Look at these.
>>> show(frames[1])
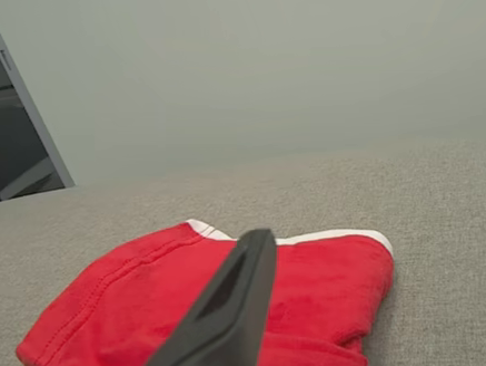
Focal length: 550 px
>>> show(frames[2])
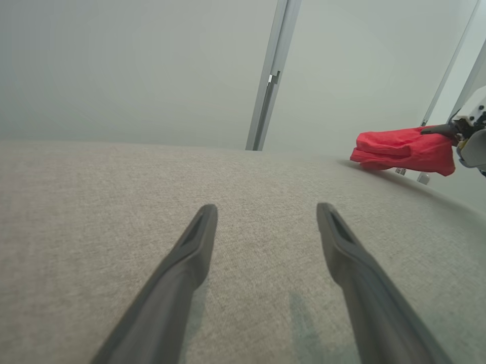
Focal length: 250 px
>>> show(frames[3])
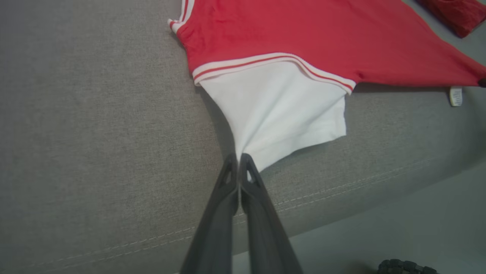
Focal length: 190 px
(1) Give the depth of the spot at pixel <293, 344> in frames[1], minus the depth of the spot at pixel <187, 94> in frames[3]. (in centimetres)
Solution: 7.1 centimetres
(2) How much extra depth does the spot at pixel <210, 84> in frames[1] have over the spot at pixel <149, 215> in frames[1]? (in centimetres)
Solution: around 39.2 centimetres
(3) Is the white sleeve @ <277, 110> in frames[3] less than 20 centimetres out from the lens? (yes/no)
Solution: yes
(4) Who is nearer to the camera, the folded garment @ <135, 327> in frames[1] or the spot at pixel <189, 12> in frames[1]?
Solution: the folded garment @ <135, 327> in frames[1]
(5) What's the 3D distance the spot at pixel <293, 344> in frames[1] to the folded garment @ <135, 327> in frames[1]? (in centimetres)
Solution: around 7.5 centimetres
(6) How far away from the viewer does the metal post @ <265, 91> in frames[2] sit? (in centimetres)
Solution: around 69.9 centimetres
